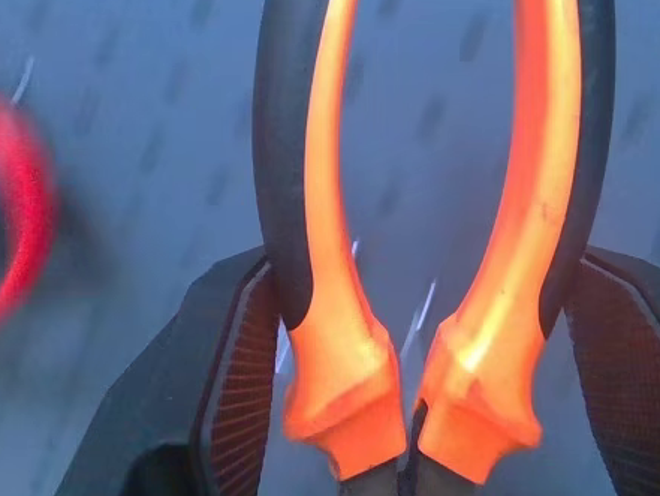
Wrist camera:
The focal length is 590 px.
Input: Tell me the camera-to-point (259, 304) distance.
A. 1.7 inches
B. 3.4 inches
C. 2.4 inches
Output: B
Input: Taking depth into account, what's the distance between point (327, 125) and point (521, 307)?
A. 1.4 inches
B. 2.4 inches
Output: A
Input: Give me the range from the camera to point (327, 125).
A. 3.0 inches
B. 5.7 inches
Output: A
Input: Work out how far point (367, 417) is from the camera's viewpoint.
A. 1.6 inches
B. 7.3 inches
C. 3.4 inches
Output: C
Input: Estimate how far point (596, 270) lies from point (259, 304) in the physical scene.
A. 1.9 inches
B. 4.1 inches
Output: A
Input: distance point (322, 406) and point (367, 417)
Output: 0.3 inches
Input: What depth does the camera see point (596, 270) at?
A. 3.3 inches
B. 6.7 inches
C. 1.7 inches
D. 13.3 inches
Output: A
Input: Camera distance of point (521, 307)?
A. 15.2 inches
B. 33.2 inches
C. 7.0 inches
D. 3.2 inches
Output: D
